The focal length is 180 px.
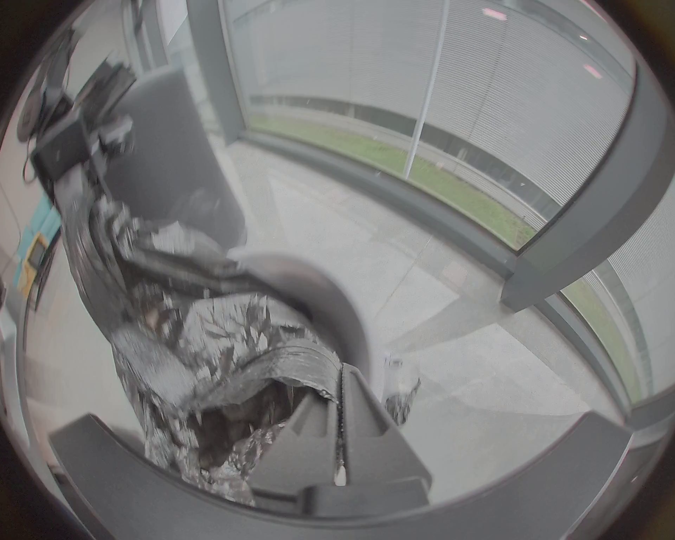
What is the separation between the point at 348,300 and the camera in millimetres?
165
